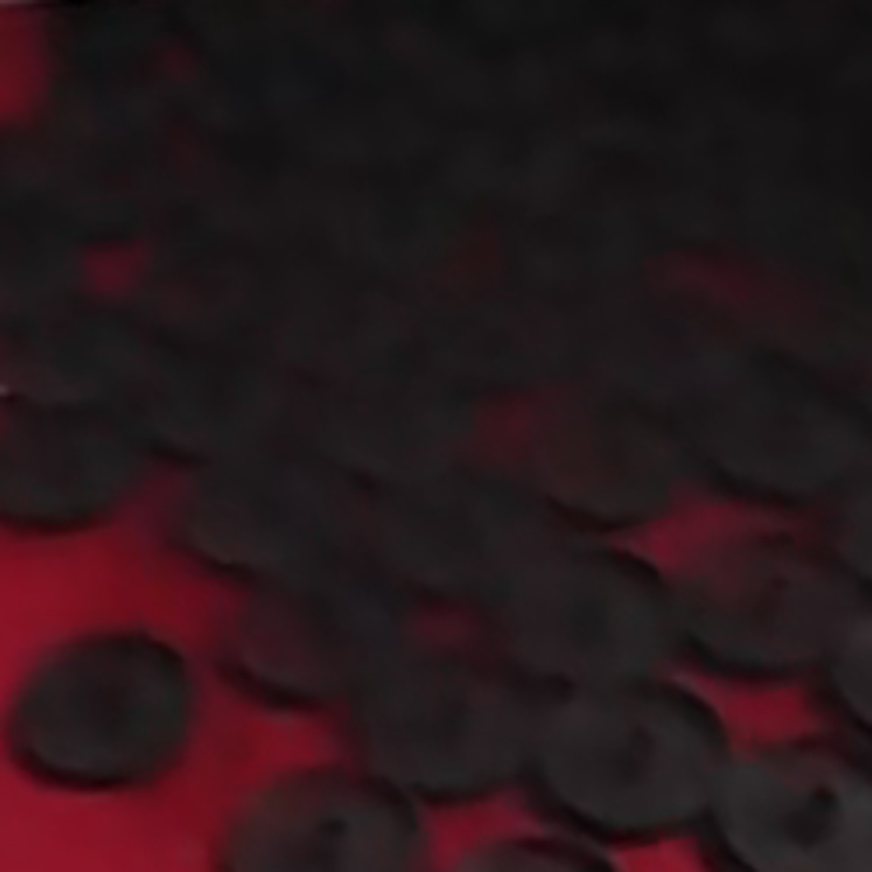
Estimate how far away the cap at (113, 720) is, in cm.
44.1
